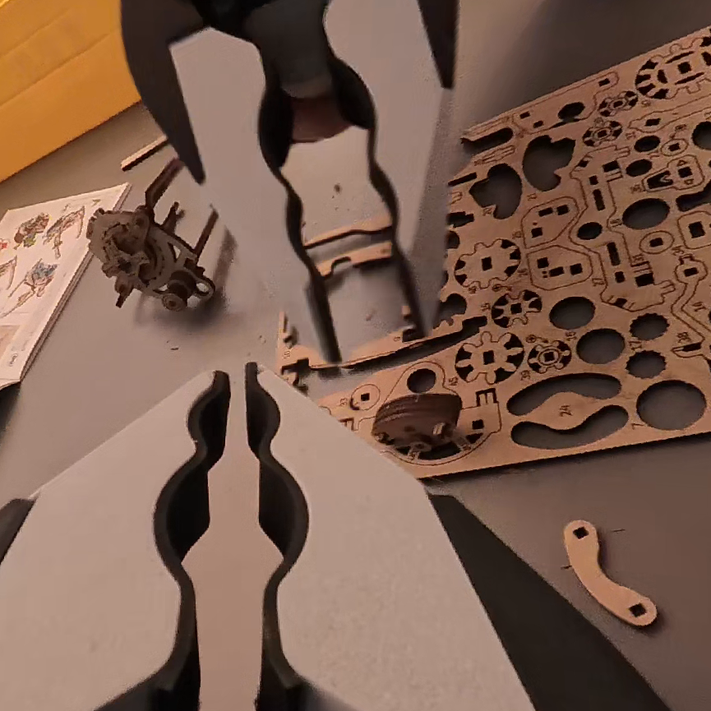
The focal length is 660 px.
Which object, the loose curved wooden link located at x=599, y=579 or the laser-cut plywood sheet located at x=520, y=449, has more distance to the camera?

laser-cut plywood sheet

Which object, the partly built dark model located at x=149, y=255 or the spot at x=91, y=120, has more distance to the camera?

spot at x=91, y=120

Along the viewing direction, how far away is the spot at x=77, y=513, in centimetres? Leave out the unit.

8.5

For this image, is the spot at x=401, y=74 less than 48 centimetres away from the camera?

Yes

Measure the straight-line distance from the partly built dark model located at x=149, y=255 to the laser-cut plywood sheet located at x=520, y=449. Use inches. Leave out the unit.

7.5

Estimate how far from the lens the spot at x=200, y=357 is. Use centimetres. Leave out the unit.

30.2

